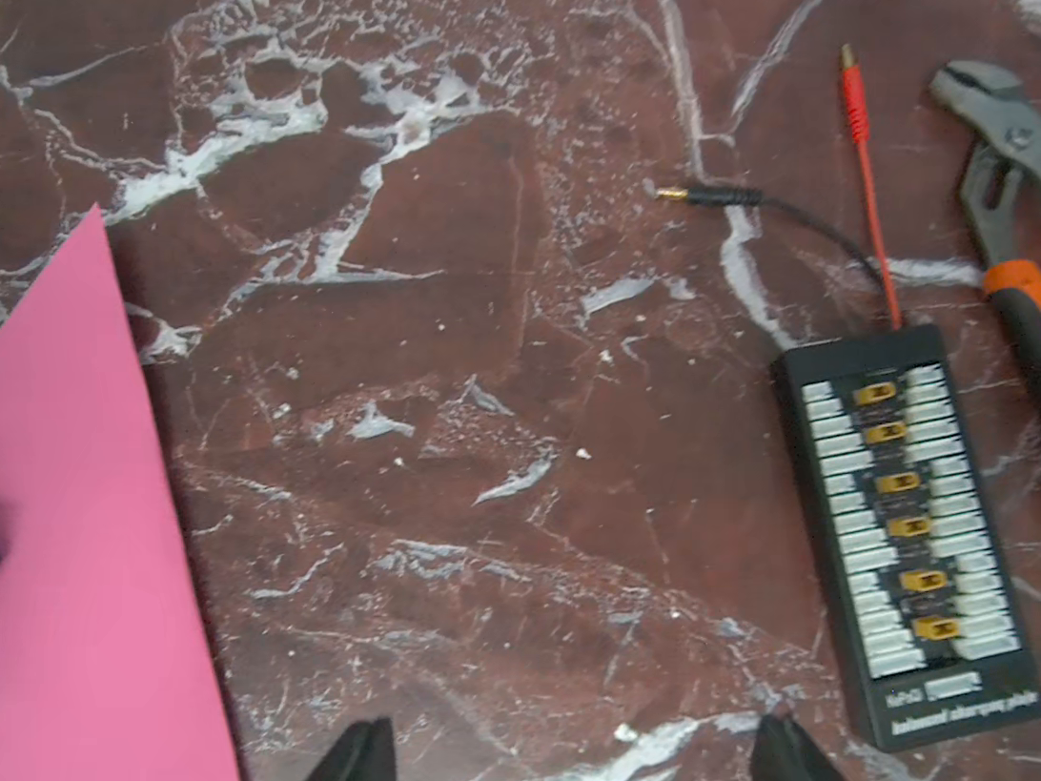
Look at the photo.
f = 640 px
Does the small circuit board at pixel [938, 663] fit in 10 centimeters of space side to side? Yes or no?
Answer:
yes
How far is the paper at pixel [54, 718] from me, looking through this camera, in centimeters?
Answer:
About 23.7 centimeters from the camera.
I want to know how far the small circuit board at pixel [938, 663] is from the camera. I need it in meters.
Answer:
That's 0.240 meters.
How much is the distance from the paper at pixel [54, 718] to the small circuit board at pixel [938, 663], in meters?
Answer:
Looks like 0.329 meters.
